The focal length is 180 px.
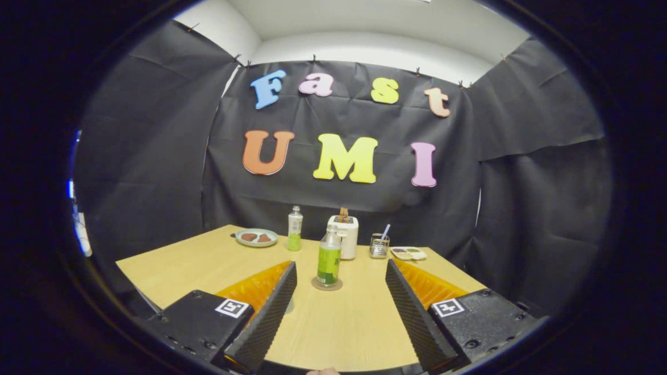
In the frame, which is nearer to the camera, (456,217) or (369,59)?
(456,217)

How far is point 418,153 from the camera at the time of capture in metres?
1.00

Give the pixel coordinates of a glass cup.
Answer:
(379, 246)

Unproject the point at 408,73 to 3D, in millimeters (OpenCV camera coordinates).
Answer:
(565, -1029, 1067)

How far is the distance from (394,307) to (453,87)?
1657 millimetres

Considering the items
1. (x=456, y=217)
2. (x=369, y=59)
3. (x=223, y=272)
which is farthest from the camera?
(x=369, y=59)

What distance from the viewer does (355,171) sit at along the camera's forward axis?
1.01 m

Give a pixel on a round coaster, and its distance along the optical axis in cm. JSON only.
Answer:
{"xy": [327, 285], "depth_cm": 45.9}

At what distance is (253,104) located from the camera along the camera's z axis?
105.0 centimetres

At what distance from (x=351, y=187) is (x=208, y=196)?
0.91 meters

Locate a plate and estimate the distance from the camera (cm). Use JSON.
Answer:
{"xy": [256, 237], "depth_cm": 77.3}

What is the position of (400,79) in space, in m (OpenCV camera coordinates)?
(0.484, -0.936, 1.069)

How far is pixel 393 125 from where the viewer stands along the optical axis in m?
1.05

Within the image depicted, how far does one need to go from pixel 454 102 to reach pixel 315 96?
1.03m

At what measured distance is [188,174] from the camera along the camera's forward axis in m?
0.87

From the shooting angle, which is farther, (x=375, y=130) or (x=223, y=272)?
(x=375, y=130)

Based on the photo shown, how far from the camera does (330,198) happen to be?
993 millimetres

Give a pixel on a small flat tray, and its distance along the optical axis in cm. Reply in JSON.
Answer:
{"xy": [409, 253], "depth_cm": 73.5}

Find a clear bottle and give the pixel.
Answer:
[329, 260]

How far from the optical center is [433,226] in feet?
3.15

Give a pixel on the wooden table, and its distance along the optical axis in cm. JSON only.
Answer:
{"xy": [201, 266], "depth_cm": 40.3}

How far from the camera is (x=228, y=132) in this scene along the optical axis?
3.326 feet

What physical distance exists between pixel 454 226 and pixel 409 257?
0.50m
